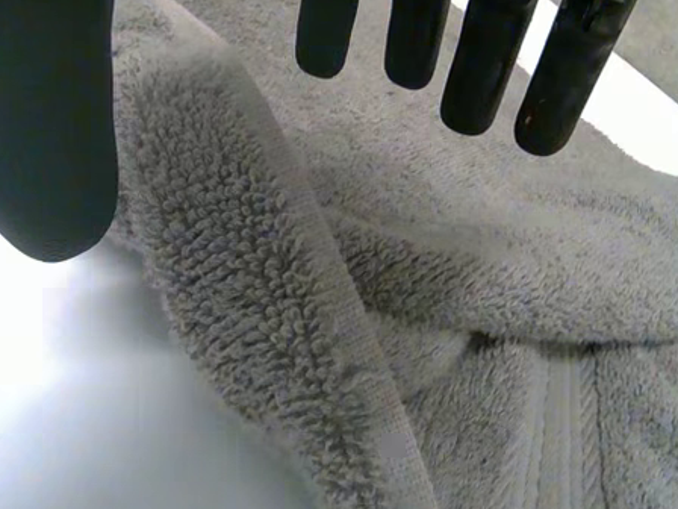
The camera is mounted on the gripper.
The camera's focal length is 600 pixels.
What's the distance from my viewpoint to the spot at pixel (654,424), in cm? 20.8
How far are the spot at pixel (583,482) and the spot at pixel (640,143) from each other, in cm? 31.8
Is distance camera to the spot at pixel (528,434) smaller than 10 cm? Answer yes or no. No.
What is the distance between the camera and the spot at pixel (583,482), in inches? 7.3
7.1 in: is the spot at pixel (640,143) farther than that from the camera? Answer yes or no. Yes.
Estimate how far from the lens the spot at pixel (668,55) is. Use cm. 55.9
